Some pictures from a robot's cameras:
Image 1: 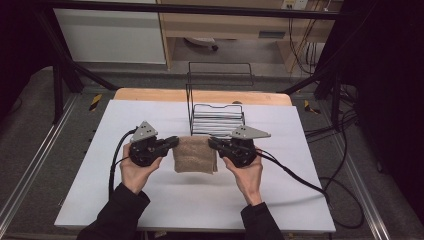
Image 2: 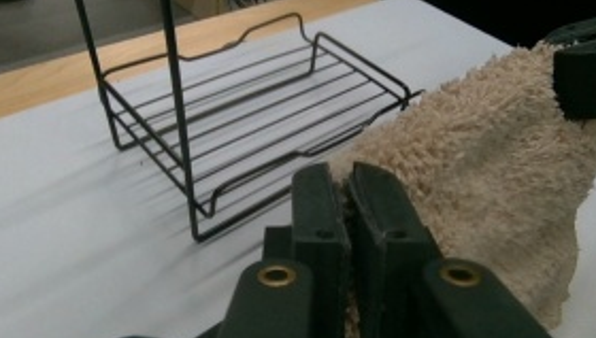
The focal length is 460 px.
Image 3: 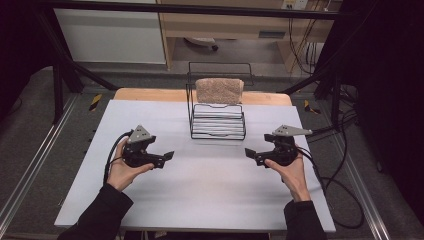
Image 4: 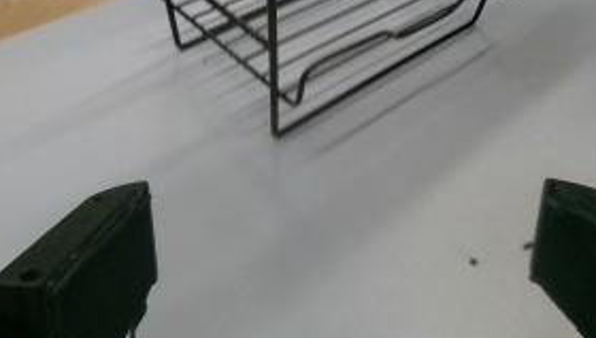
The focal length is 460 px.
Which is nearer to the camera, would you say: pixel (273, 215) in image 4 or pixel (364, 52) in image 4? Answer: That's pixel (273, 215) in image 4.
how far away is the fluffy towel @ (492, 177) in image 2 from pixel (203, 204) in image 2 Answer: Best guess: 20.5 cm.
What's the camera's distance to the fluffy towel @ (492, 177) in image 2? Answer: Close to 15.1 cm.
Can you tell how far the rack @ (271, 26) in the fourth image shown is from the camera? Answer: Close to 20.8 cm.
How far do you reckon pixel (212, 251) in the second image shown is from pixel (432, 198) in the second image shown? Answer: About 18.1 cm.
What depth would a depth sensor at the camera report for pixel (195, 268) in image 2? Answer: Somewhere near 27.4 cm.
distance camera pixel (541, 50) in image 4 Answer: Around 33.6 cm.
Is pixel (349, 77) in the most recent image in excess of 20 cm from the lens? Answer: Yes.
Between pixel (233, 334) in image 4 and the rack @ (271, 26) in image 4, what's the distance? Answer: approx 13.6 cm
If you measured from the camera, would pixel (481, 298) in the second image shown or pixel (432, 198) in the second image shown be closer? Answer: Pixel (481, 298) in the second image shown is closer to the camera.
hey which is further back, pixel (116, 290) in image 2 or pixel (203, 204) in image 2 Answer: Pixel (203, 204) in image 2 sits farther back.
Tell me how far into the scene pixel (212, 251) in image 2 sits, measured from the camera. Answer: Approximately 28.4 cm.
